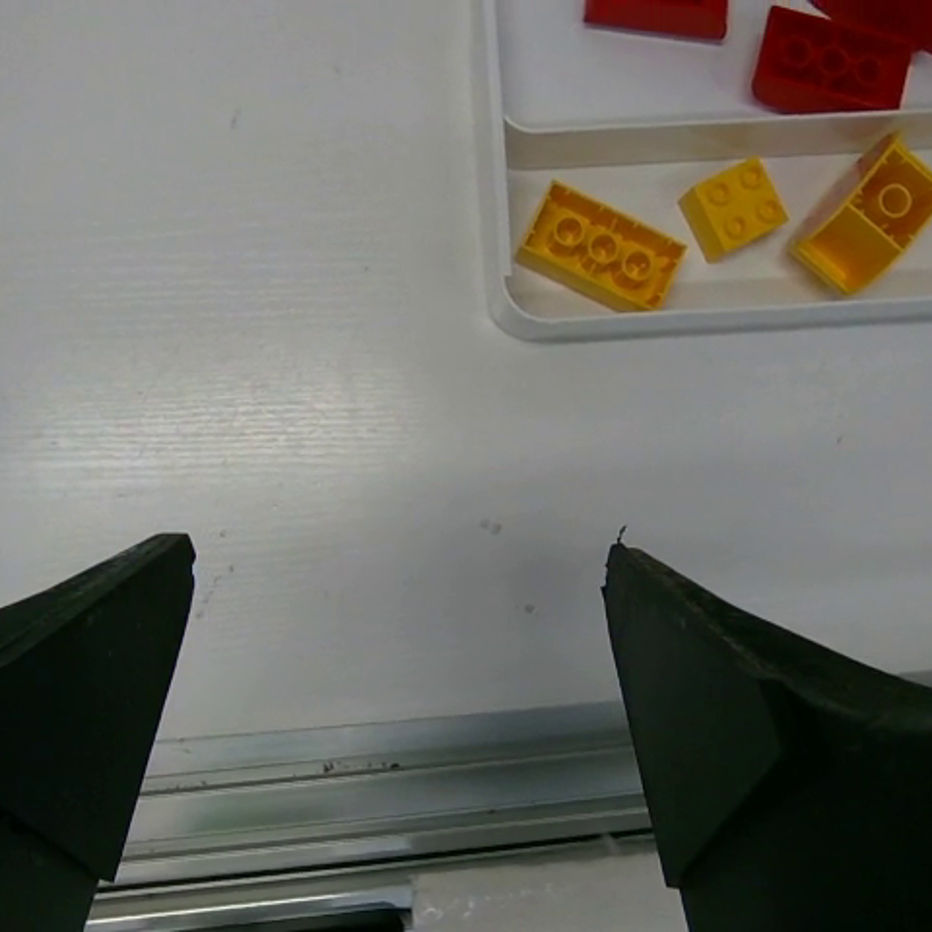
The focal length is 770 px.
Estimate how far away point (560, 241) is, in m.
0.314
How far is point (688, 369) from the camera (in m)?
0.343
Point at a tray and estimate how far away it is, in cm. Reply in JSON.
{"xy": [562, 117], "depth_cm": 33.6}
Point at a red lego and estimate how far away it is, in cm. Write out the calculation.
Location: (820, 66)
Opposite edges: (761, 54), (904, 89)
Apparent span = sqrt((904 - 761)**2 + (89 - 54)**2) = 147 px
Actual span ~ 6.3 cm
Depth = focal length * actual span / apparent span = 770 * 6.3 / 147 = 33.0 cm
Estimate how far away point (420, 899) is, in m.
0.333
